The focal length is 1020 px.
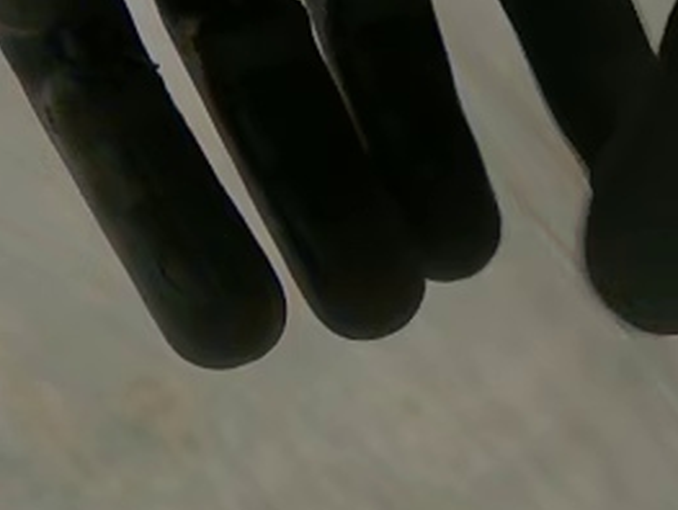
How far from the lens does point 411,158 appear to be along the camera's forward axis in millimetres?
142

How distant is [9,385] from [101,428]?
5.7 cm

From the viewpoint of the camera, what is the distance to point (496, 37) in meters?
0.616

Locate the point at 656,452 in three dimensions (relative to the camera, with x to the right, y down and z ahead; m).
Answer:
(0.181, 0.113, 0.554)

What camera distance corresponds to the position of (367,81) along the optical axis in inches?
5.65

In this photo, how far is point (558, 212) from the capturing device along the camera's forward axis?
0.590 meters

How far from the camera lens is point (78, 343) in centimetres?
59.3

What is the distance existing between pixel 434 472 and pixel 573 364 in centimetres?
10.1

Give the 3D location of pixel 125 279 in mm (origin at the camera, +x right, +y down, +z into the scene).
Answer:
(-119, 15, 600)

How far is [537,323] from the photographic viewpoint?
1.890 feet

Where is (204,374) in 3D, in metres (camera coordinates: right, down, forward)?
(-0.074, 0.069, 0.584)

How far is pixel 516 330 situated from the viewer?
1.890 ft

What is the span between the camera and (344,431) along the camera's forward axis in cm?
57.1

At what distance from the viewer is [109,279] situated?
60.0 centimetres

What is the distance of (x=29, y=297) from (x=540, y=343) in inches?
11.41

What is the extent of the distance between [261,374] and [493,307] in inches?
5.41
